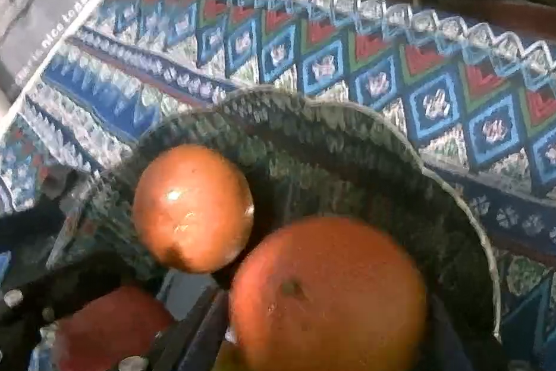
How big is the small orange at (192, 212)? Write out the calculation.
True span ≈ 6.0 cm
Edge pixels: (176, 268), (211, 150)
Span in the image = sqrt((211 - 176)^2 + (268 - 150)^2) = 123 px
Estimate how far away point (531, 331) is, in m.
0.12
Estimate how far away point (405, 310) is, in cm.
10.5
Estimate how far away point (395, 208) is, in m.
0.17
